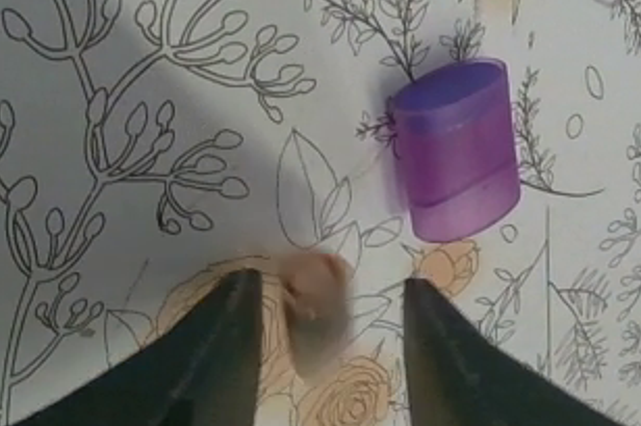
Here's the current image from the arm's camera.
1. Distance of the purple cap from the lens in centimeters? No need to be exact.
15 cm
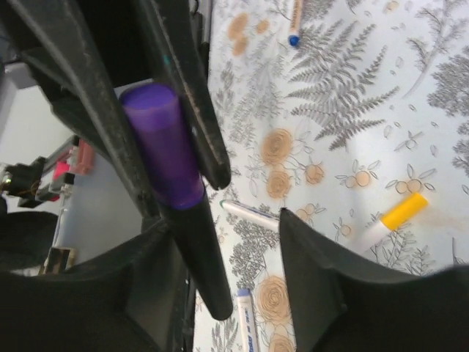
2. Distance of the yellow cap located at (x=404, y=210) from the lens in centimeters? No need to be exact.
19 cm
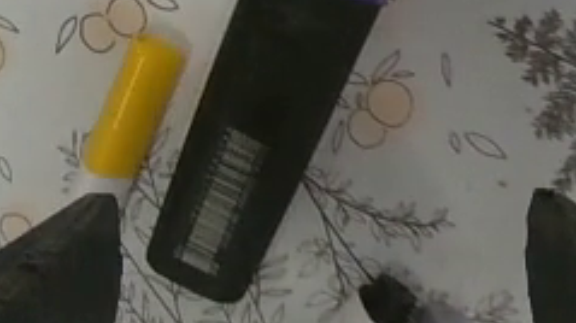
3. Distance of the yellow cap from the lens in centimeters? No need to be exact.
20 cm
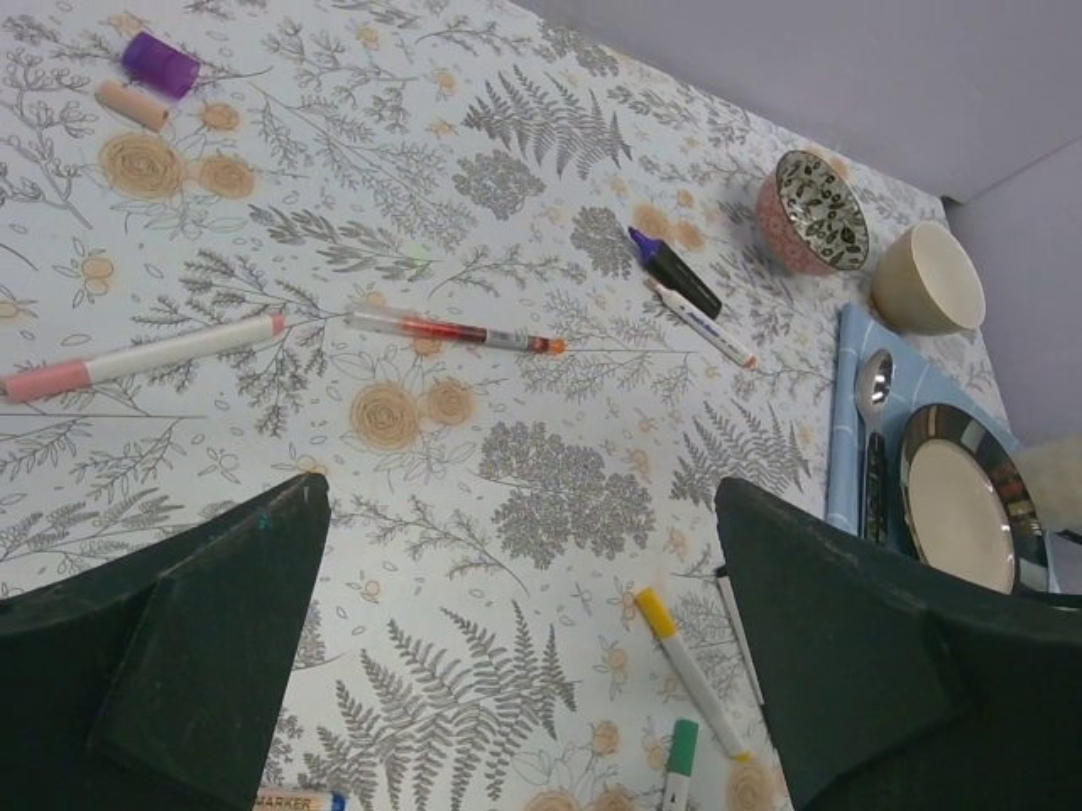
4. Distance of the purple cap located at (x=171, y=71) from the lens in centimeters? No need to be exact.
35 cm
